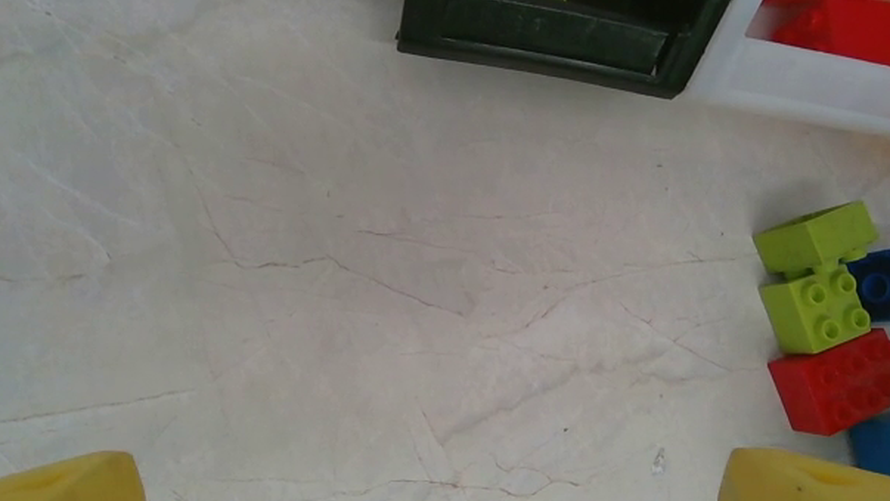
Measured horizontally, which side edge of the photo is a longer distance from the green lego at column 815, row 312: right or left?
Left.
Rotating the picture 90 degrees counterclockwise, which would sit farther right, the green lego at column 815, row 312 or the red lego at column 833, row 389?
The red lego.
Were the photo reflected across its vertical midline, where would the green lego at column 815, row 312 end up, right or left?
Left.
